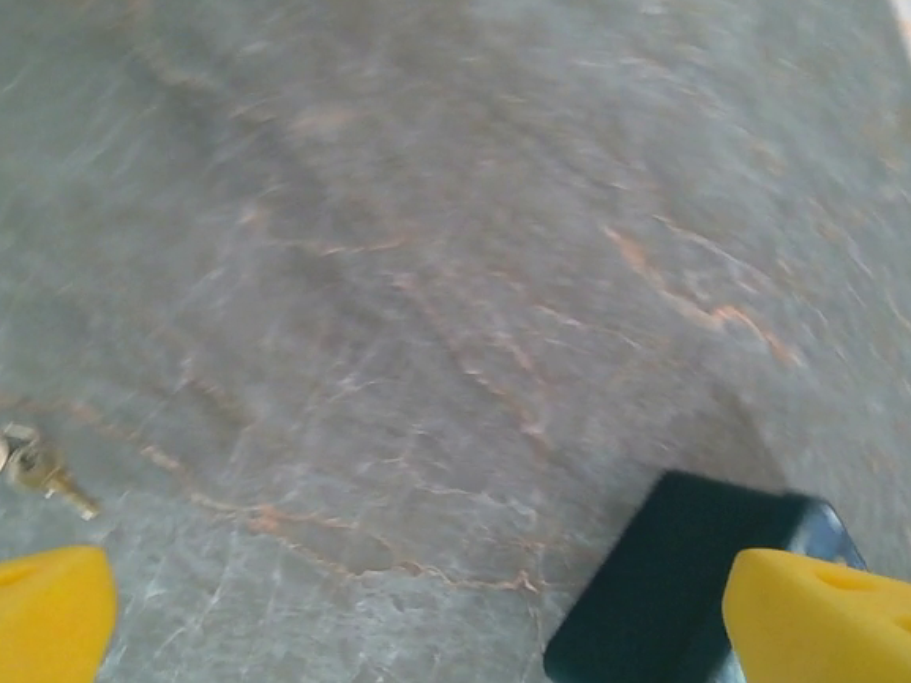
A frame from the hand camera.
Distance the end effector must still advance to draw level with the key seen at 29,469? [m] Number only. 0.079
Determine whether the key seen at 29,469 is positioned to the right of the gripper in the frame. Write 1 for yes and 0 for no. 0
